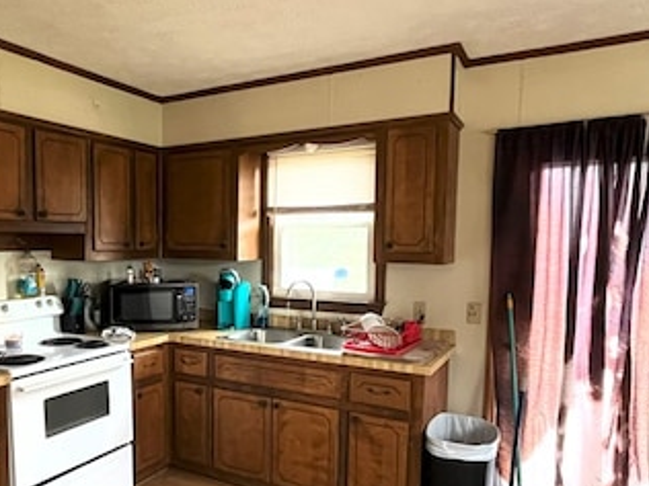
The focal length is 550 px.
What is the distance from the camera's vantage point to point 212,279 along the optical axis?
3867 mm

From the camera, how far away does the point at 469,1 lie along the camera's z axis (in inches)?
99.5

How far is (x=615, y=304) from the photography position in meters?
2.93

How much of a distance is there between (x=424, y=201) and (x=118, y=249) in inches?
71.8

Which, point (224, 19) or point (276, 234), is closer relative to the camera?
point (224, 19)

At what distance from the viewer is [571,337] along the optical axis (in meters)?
3.01

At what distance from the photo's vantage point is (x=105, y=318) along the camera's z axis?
3.33 m

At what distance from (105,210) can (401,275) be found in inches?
71.9

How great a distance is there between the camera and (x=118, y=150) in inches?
131

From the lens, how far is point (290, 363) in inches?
118

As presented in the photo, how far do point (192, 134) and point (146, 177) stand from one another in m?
0.42

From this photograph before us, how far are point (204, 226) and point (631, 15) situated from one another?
2399 mm

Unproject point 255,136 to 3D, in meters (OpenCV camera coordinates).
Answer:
(-0.47, -0.66, 3.50)

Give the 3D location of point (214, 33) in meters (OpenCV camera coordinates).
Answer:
(-0.56, -1.00, 2.69)

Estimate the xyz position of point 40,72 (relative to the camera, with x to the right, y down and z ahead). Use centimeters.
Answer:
(-154, -92, 279)

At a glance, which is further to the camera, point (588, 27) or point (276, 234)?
point (276, 234)

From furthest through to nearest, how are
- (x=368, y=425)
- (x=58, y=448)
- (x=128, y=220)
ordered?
(x=128, y=220), (x=368, y=425), (x=58, y=448)

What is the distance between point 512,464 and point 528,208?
4.28 ft

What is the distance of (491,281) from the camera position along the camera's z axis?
3.18 m

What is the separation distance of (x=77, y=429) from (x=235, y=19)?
211 cm

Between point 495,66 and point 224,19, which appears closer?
point 224,19

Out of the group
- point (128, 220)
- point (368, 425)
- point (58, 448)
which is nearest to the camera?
point (58, 448)

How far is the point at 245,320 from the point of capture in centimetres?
358
